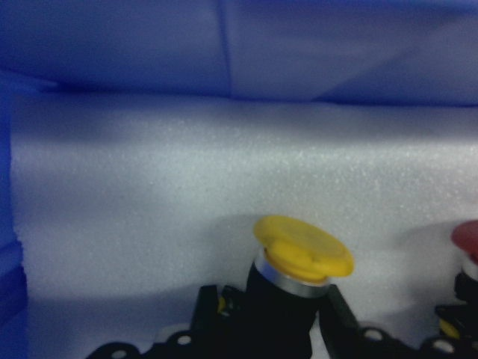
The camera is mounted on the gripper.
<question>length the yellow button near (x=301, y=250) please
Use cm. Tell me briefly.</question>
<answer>Somewhere around 4.0 centimeters.</answer>
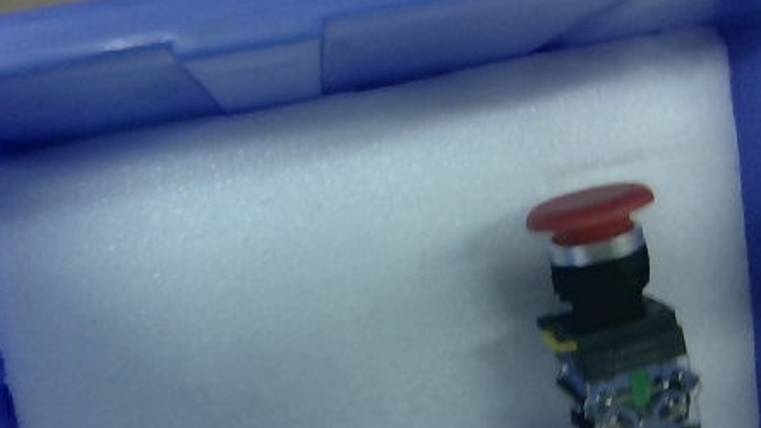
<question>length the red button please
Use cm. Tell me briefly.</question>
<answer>Somewhere around 3.5 centimeters.</answer>
